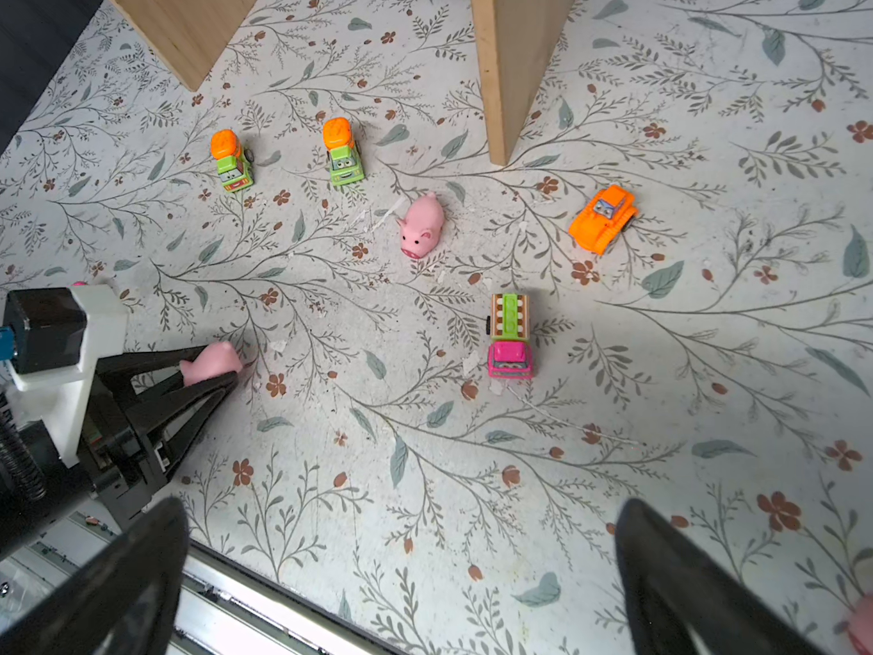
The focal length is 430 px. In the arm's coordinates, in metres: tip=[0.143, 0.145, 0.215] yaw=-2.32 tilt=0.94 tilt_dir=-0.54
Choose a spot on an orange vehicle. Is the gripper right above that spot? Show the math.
Orange vehicle: at (610, 211)
Spot straight below the gripper: (487, 502)
Gap right in the picture: about 0.102 m
Gap up in the picture: about 0.166 m
Picture right, in the arm's axes = (cos(yaw), sin(yaw)) = (cos(-2.32), sin(-2.32)) = (-0.681, -0.732)
Picture up, in the arm's axes = (-sin(yaw), cos(yaw)) = (0.732, -0.681)
Move = gap right * picture right + gap up * picture up = 0.102 * (-0.681, -0.732) + 0.166 * (0.732, -0.681) = (0.052, -0.188) m
New position = tip + move = (0.143, 0.145) + (0.052, -0.188) = (0.195, -0.043) m
Distance to move = sqrt(0.052^2 + (-0.188)^2) = 0.195 m
Lined up (within 0.02 m)? 0.195 >= 0.02, so no
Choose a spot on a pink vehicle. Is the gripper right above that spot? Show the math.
Pink vehicle: at (508, 321)
Spot straight below the gripper: (487, 502)
Gap right in the picture: about 0.026 m
Gap up in the picture: about 0.100 m
Picture right, in the arm's axes = (cos(yaw), sin(yaw)) = (cos(-2.32), sin(-2.32)) = (-0.681, -0.732)
Picture up, in the arm's axes = (-sin(yaw), cos(yaw)) = (0.732, -0.681)
Move = gap right * picture right + gap up * picture up = 0.026 * (-0.681, -0.732) + 0.100 * (0.732, -0.681) = (0.055, -0.087) m
New position = tip + move = (0.143, 0.145) + (0.055, -0.087) = (0.198, 0.058) m
Distance to move = sqrt(0.055^2 + (-0.087)^2) = 0.103 m
Lined up (within 0.02 m)? 0.103 >= 0.02, so no
